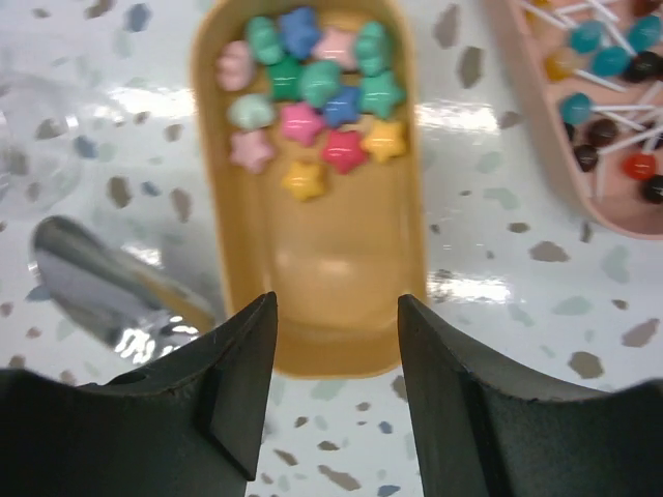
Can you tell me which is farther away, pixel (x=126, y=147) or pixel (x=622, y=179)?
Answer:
Pixel (x=126, y=147).
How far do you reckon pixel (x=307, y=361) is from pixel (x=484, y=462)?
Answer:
Approx. 17.1 cm.
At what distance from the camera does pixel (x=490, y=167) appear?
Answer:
Approx. 22.0 cm.
